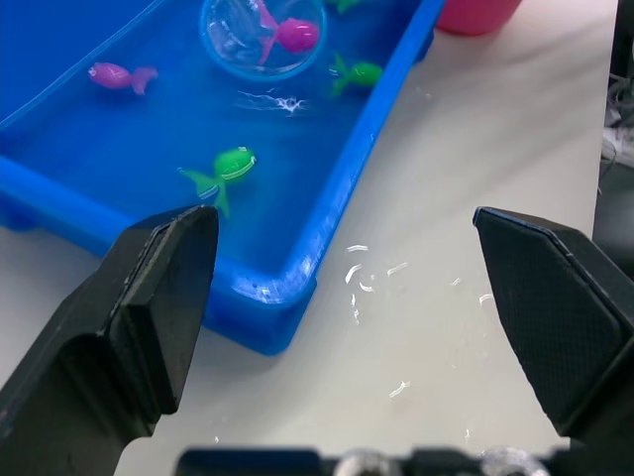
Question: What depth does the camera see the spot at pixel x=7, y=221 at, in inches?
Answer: It's roughly 7 in from the lens.

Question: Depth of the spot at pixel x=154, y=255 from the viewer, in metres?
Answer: The camera is 0.07 m from the spot at pixel x=154, y=255.

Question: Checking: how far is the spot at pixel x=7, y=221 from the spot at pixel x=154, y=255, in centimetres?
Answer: Around 16 cm.

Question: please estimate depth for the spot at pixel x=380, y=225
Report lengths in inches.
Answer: The depth is 9 in.

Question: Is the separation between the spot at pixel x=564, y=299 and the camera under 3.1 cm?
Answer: No

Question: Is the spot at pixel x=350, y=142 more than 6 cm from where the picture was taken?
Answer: Yes

